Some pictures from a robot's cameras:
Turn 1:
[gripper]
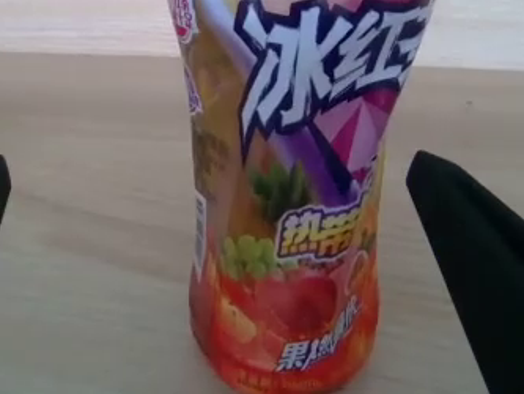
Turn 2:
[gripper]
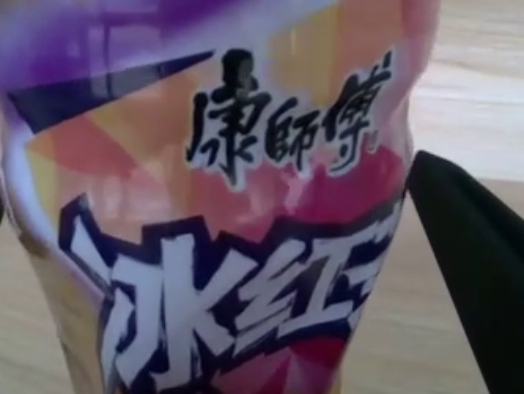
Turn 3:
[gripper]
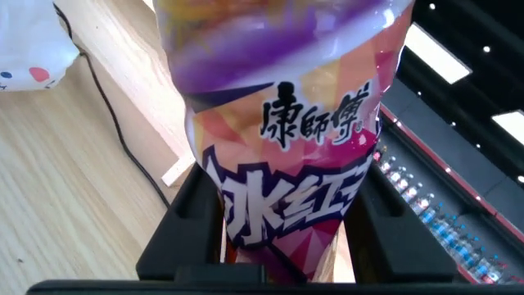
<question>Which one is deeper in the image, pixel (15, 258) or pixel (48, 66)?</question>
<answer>pixel (48, 66)</answer>
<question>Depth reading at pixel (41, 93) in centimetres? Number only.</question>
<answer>27.5</answer>
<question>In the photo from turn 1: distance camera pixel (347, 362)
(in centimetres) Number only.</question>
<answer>16.8</answer>
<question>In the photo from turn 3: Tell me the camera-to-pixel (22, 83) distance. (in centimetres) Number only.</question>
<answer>24.6</answer>
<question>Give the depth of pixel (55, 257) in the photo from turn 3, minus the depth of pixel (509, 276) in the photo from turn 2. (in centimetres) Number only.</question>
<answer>6.3</answer>
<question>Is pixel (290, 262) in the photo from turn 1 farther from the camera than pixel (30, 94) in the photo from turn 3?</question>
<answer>nope</answer>
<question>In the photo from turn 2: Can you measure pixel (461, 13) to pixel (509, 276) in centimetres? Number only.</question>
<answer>32.0</answer>
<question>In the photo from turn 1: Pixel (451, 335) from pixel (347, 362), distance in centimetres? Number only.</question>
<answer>5.6</answer>
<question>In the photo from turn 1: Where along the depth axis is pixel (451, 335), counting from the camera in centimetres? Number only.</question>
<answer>20.5</answer>
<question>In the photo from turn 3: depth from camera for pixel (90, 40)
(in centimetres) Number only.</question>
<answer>51.3</answer>
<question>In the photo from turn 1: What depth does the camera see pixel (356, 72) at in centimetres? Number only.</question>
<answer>11.5</answer>
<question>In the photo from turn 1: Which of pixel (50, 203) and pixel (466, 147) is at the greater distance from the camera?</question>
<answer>pixel (466, 147)</answer>
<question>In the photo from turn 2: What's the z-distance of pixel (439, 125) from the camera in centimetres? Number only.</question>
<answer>40.2</answer>
